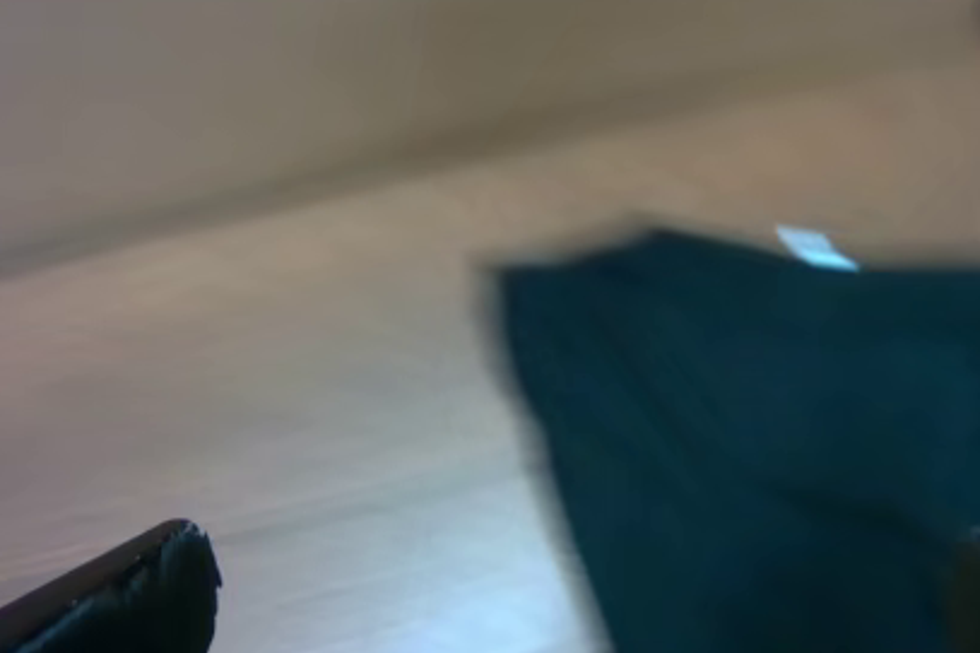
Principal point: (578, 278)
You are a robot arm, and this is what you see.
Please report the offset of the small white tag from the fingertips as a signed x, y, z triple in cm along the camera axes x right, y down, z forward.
(11.8, -5.2, 30.7)

